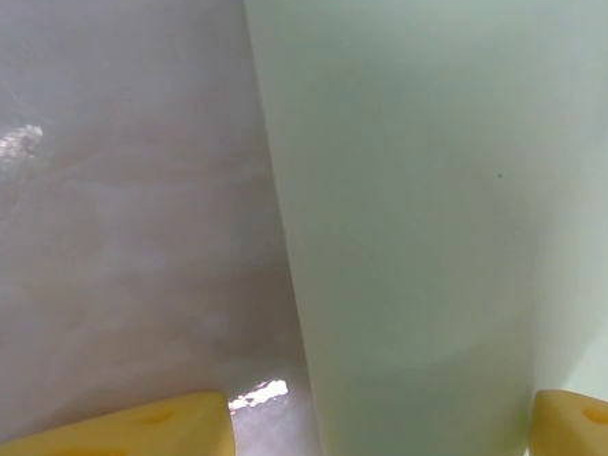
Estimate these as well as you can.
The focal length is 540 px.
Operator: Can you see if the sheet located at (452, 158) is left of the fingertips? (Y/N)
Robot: N
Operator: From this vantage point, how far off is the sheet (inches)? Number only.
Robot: 3.6
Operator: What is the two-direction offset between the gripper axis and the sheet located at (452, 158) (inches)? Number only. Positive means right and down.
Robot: 0.5, -1.6
